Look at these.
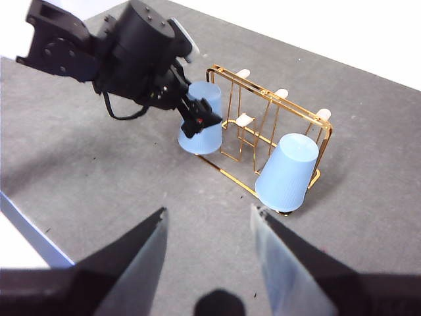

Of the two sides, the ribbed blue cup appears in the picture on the right.
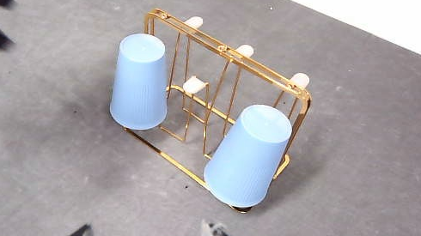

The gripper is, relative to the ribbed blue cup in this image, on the right.
